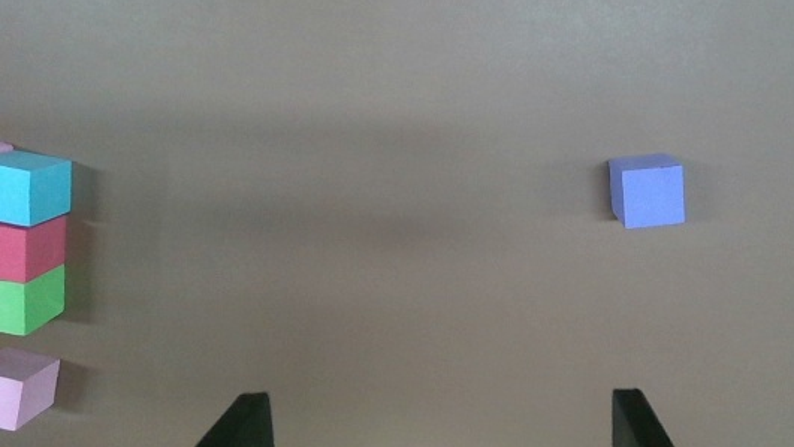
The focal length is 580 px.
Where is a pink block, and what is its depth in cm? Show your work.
Position in the image: (27, 372)
Edge pixels: (29, 353), (29, 419)
Span in the image = 419 - 353 = 66 px
Physical span ≈ 7.3 cm
Depth = focal length × physical span / span in the image = 580 × 7.3 / 66 = 64.2 cm
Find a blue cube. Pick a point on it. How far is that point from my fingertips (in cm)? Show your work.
Where the fingertips would meet: pixel (443, 398), depth ≈ 16.4 cm
Blue cube: pixel (35, 181), depth ≈ 57.9 cm
Forward = object depth - fingertip depth = 57.9 - 16.4 = 41.5 cm
Right of the fingertips ≈ -44.1 cm
Down from the fingertips ≈ -6.6 cm
Total distance = √(forward² + right² + down²) = √(41.5² + (-44.1)² + (-6.6)²) = 60.9 cm
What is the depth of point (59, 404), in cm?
69.9
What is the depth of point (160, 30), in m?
0.60
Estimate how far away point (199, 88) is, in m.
0.61
